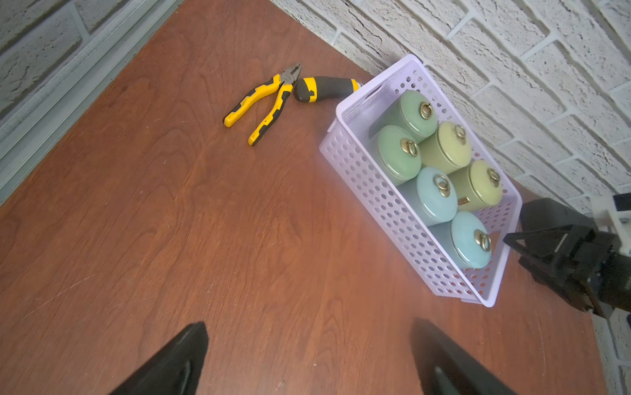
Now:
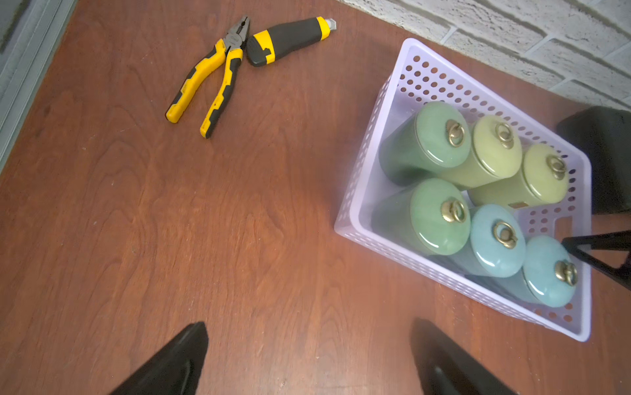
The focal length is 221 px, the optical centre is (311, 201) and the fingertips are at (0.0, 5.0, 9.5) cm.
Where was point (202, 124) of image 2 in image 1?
[252, 134]
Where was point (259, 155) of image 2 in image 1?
[291, 171]
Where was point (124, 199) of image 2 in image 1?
[171, 179]
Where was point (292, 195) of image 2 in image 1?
[313, 211]
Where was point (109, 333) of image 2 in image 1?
[129, 298]
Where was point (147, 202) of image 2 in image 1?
[190, 186]
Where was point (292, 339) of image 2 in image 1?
[294, 341]
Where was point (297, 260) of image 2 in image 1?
[310, 268]
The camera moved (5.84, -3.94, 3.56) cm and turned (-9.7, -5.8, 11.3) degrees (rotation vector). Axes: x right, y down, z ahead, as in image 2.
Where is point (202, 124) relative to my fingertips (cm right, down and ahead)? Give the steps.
Same point in image 1: (252, 134)
Lens distortion: small
Corrected for the turn = (252, 134) rotated by (9.7, 5.8, -11.3) degrees = (256, 105)
Shift in x = 256 - 202 = 54 px
Pixels from centre = 256 - 311 = -55 px
Depth = (focal length * move right - pixels from centre * move ahead) / shift = (221 * 5.84 - (-55) * 3.56) / 54 = (1290.64 - (-195.8)) / 54 = 1486.44 / 54 = 27.5 cm
Right of the camera ≈ -13.6 cm
Down from the camera ≈ -8.9 cm
Offset = (right, down, depth) - fingertips = (-13.6, -8.9, 27.5) - (0.0, 5.0, 9.5) = (-13.6, -13.9, 18.0) cm
Is that point where the fingertips would close? no
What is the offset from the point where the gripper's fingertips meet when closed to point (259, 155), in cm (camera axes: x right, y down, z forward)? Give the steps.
Same point in image 1: (291, 171)
Lens distortion: small
Corrected for the turn = (291, 171) rotated by (9.7, 5.8, -11.3) degrees = (304, 135)
Shift in x = 304 - 259 = 45 px
Pixels from centre = 304 - 311 = -7 px
Depth = (focal length * move right - pixels from centre * move ahead) / shift = (221 * 5.84 - (-7) * 3.56) / 45 = (1290.64 - (-24.92)) / 45 = 1315.56 / 45 = 29.2 cm
Right of the camera ≈ -6.9 cm
Down from the camera ≈ -5.6 cm
Offset = (right, down, depth) - fingertips = (-6.9, -5.6, 29.2) - (0.0, 5.0, 9.5) = (-6.9, -10.6, 19.7) cm
Is that point where the fingertips would close? no
